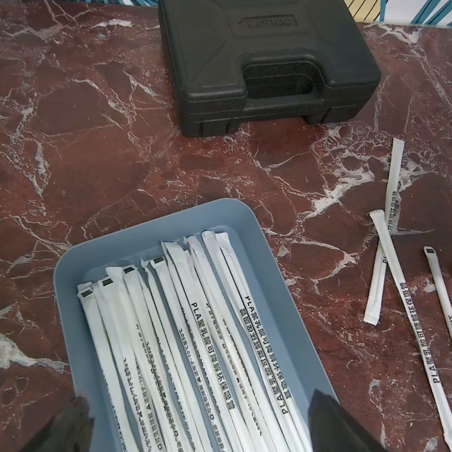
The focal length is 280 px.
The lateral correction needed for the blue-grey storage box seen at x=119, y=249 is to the left.
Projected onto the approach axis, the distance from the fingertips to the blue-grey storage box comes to 7 in.
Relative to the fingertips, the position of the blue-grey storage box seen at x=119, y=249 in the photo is higher.
